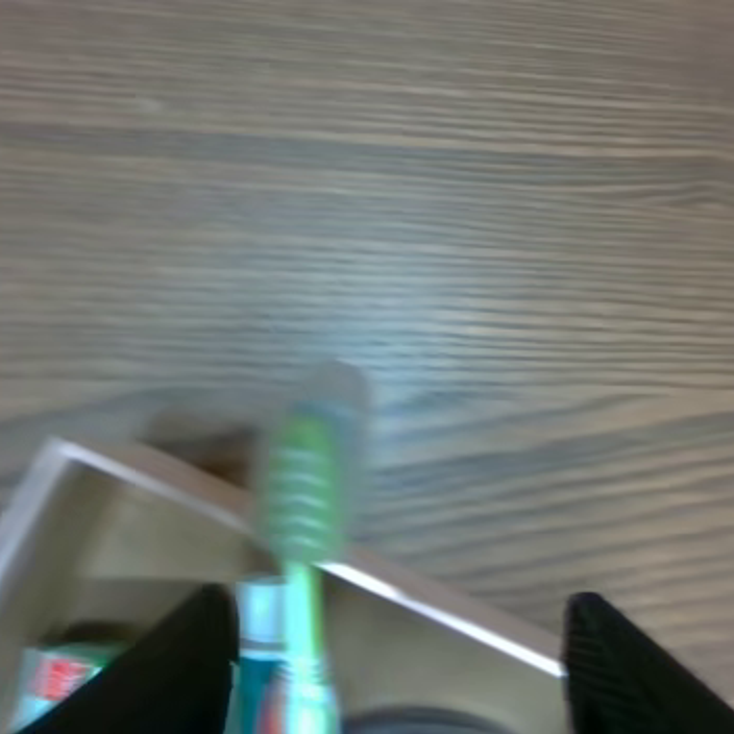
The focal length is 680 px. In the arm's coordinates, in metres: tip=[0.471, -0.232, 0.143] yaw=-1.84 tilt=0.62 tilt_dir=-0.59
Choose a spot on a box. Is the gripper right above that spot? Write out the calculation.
Box: at (121, 530)
Spot straight below the gripper: (306, 527)
Error right in the image: about -0.062 m
Error up in the image: about -0.001 m
Image right, in the arm's axes = (cos(yaw), sin(yaw)) = (cos(-1.84), sin(-1.84)) = (-0.266, -0.964)
Image up, in the arm's axes = (-sin(yaw), cos(yaw)) = (0.964, -0.266)
Move = error right * image right + error up * image up = -0.062 * (-0.266, -0.964) + (-0.001) * (0.964, -0.266) = (0.016, 0.060) m
New position = tip + move = (0.471, -0.232) + (0.016, 0.060) = (0.487, -0.172) m
Distance to move = sqrt(0.016^2 + 0.060^2) = 0.062 m
Lined up (within 0.02 m)? 0.062 >= 0.02, so no
